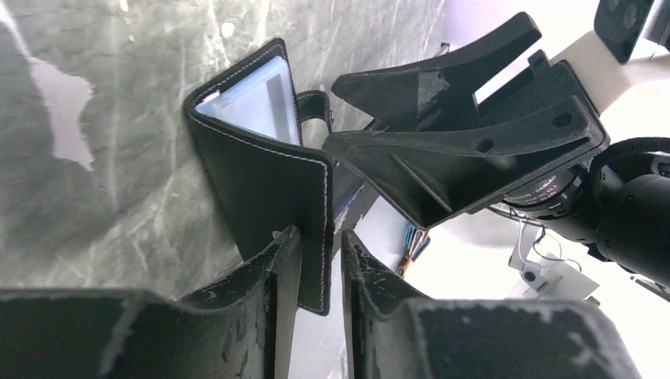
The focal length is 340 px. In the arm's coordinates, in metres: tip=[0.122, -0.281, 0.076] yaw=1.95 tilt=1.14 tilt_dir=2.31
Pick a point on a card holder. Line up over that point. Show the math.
Card holder: pixel (271, 175)
Where the gripper would land: (272, 215)
Error right in the picture ≈ -0.002 m
Error up in the picture ≈ 0.023 m
Picture right, in the arm's axes = (cos(yaw), sin(yaw)) = (cos(1.95), sin(1.95)) = (-0.370, 0.929)
Picture up, in the arm's axes = (-sin(yaw), cos(yaw)) = (-0.929, -0.370)
Move = error right · picture right + error up · picture up = -0.002 · (-0.370, 0.929) + 0.023 · (-0.929, -0.370) = (-0.021, -0.010) m
New position = tip + move = (0.122, -0.281) + (-0.021, -0.010) = (0.101, -0.291) m
Length of the move = √((-0.021)² + (-0.010)²) = 0.023 m
Lined up before moving (within 0.02 m)? 0.023 ≥ 0.02, so no
